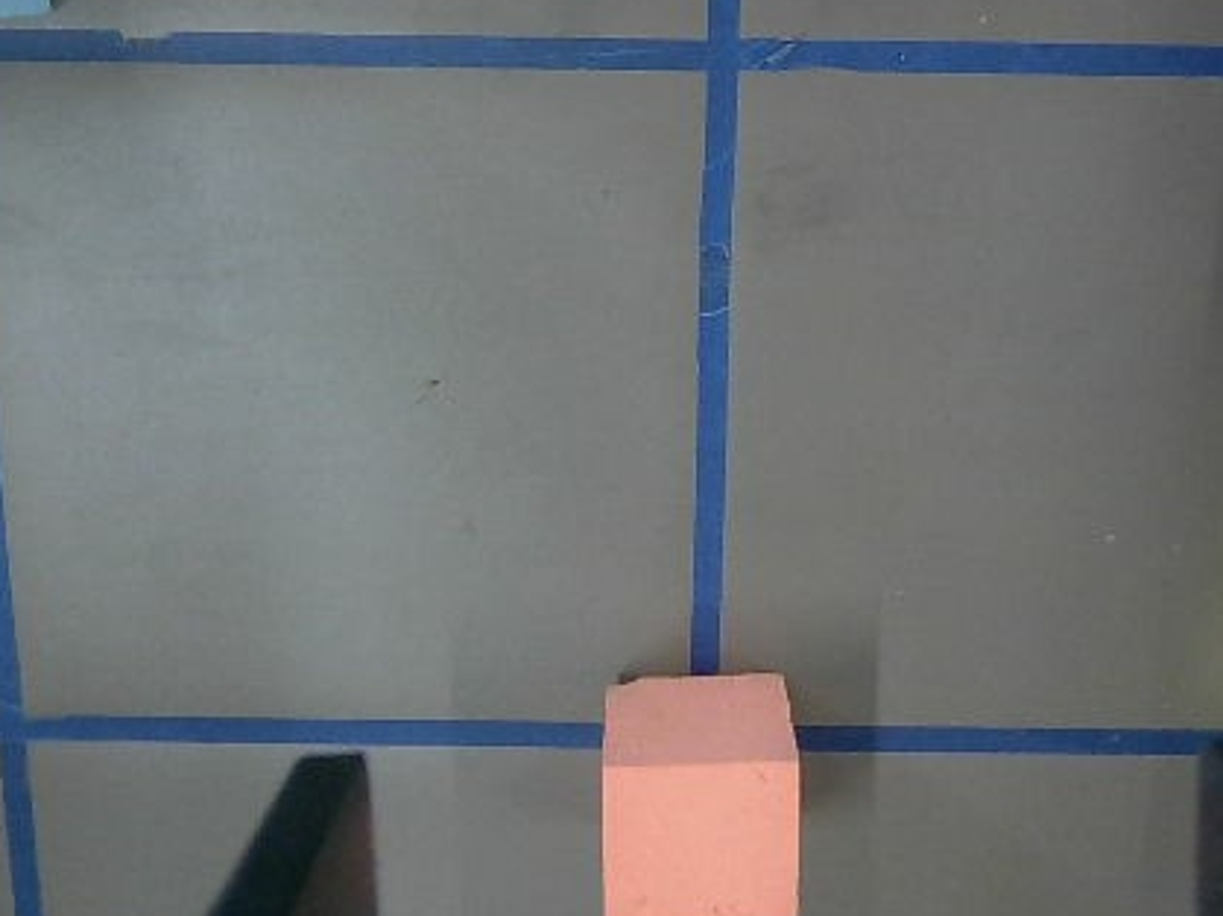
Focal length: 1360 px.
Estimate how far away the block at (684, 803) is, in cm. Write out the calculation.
Real size ≈ 5.8 cm
Opposite edges: (604, 803), (797, 803)
Size in pixels = 797 - 604 = 193 px
Depth = focal length · real size / size in pixels = 1360 · 5.8 / 193 = 40.9 cm
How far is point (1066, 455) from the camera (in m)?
0.454
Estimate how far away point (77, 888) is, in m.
0.480
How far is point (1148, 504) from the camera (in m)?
0.457
